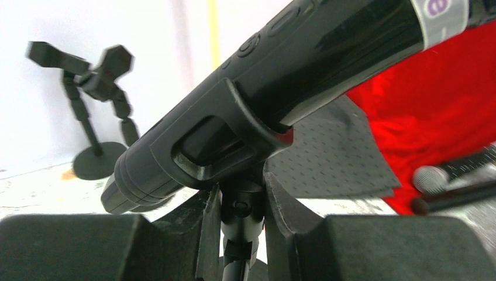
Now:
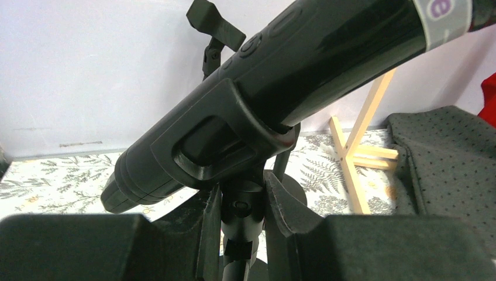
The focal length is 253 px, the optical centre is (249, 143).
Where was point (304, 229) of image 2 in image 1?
on the gripper
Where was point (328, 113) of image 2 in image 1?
hidden
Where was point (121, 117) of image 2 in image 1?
[16, 146]
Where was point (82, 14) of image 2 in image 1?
out of view
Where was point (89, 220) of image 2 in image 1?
on the gripper
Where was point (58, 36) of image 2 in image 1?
out of view
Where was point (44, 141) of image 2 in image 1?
out of view
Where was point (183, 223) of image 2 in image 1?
on the gripper
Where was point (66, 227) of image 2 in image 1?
on the gripper
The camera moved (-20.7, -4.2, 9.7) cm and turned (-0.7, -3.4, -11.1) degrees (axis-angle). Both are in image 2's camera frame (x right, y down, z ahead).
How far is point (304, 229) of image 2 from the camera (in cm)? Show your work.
Match in image 1: it moves with the camera, so can't triangulate
Depth by eye ≈ 6.8 cm
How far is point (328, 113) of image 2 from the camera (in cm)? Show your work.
Match in image 1: hidden, so can't triangulate
Depth by eye ≈ 56.6 cm
